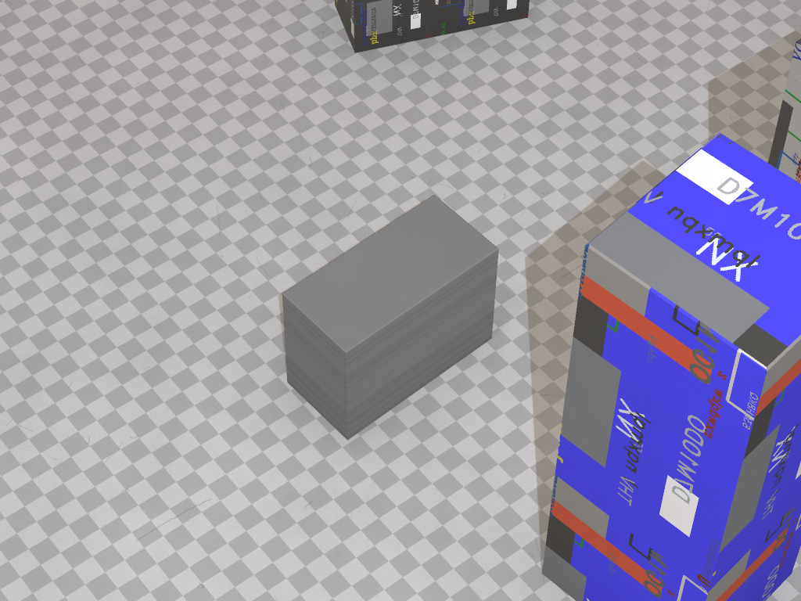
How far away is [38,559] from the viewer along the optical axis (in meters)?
0.779

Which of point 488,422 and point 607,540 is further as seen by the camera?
point 488,422

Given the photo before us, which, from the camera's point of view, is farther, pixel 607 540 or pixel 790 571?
pixel 790 571

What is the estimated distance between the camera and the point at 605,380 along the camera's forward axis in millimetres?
656

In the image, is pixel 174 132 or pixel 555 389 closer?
pixel 555 389

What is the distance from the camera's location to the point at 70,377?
0.837m

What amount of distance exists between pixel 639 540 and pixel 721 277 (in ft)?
0.442

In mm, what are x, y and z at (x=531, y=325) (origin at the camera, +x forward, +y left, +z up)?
(858, -59, -11)

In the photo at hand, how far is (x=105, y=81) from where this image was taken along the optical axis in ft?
3.122

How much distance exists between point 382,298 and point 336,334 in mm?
26

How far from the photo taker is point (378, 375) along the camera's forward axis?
0.800 m

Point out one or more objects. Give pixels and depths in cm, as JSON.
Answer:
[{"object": "block", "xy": [389, 315], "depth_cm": 78.1}]

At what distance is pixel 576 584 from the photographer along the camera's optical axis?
76.0cm

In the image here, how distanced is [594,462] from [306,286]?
158mm

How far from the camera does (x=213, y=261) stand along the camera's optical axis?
2.884 feet

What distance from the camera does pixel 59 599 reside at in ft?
2.517

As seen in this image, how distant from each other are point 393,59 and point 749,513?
1.227 feet

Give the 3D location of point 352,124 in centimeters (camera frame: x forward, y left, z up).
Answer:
(93.5, 2.3, 8.6)
